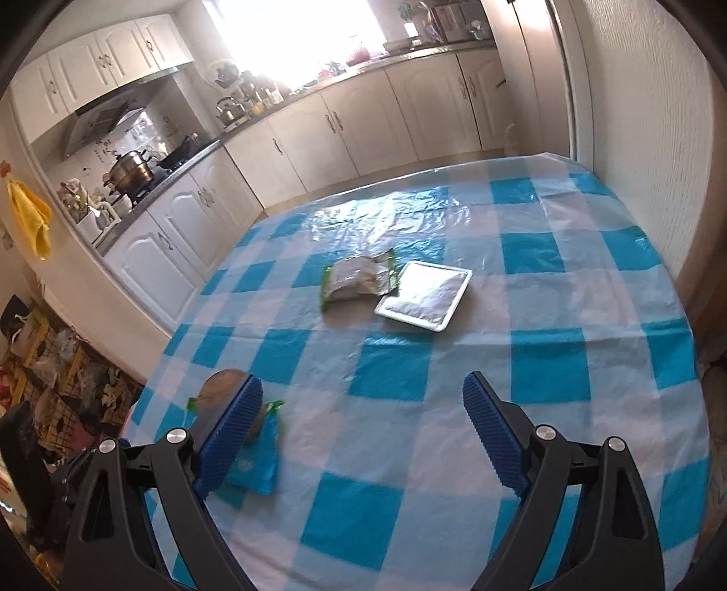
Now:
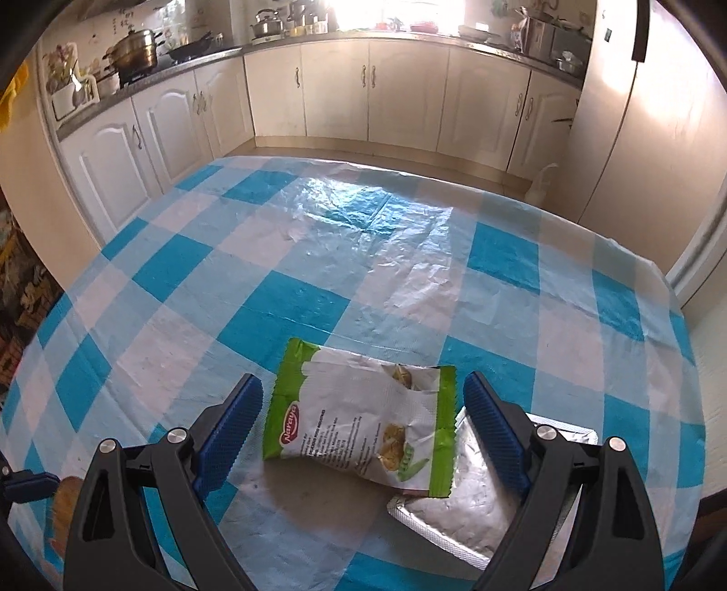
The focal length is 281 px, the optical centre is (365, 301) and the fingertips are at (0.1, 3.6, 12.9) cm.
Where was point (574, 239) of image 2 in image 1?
[473, 172]
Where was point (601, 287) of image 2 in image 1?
[498, 187]
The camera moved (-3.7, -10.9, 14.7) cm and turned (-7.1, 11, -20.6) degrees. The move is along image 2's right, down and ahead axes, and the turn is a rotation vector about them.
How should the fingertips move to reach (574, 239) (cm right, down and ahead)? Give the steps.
In image 1: (473, 172)
Lens distortion: too large to triangulate
Depth ≈ 18.5 cm
Right of the camera ≈ 17.6 cm
Down from the camera ≈ -5.3 cm
From the fingertips = (right, down, depth) - fingertips = (17.6, -5.3, 18.5) - (0.1, 3.6, 12.9) = (17.5, -8.9, 5.6) cm
Is that point where the fingertips would close? no
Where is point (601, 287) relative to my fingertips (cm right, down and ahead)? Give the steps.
In image 1: (498, 187)
Lens distortion: too large to triangulate
Depth ≈ 16.3 cm
Right of the camera ≈ 18.6 cm
Down from the camera ≈ -1.1 cm
From the fingertips = (right, down, depth) - fingertips = (18.6, -1.1, 16.3) - (0.1, 3.6, 12.9) = (18.5, -4.7, 3.4) cm
Is that point where the fingertips would close? no
